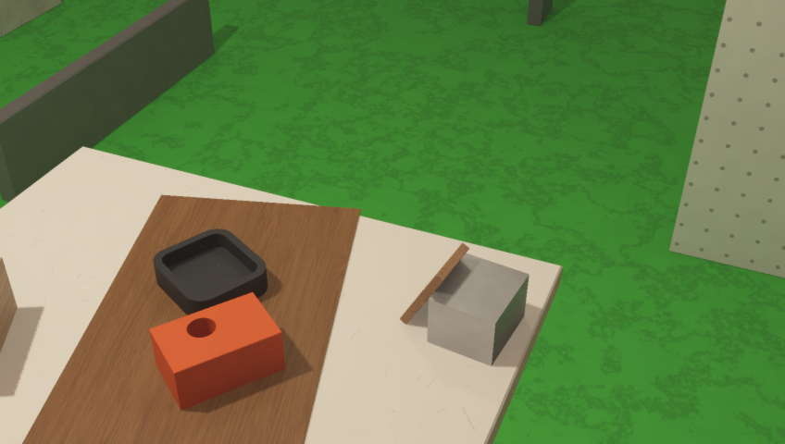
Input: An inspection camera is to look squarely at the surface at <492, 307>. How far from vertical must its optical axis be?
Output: 0°
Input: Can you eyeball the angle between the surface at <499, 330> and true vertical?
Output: 0°
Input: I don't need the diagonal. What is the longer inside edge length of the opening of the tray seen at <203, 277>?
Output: 3.2 in
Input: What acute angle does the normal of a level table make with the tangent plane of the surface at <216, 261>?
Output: 90°
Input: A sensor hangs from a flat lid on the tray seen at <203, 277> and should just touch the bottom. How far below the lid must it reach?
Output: 0.7 in
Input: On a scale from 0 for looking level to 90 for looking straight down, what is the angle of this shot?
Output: 36°
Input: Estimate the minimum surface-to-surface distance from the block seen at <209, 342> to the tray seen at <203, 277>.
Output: 1.3 in
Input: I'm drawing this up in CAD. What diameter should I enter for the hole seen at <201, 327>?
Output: 1.0 in
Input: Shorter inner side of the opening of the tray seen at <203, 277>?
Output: 2.8 in
